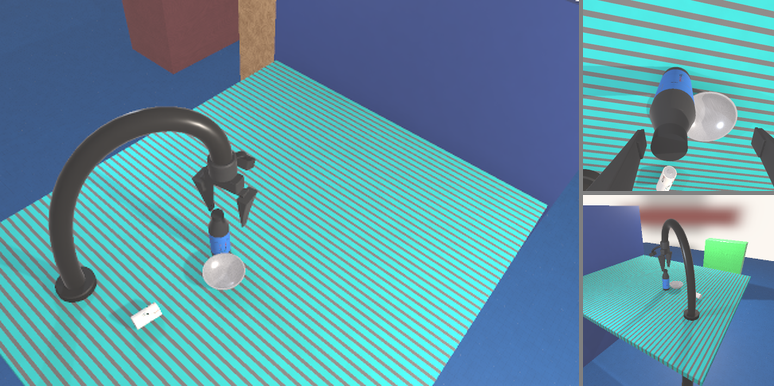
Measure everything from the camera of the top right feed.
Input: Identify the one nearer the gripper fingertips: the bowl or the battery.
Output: the bowl
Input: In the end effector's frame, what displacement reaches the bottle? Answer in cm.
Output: 2.3 cm to the left; 0.8 cm up; 1.9 cm forward
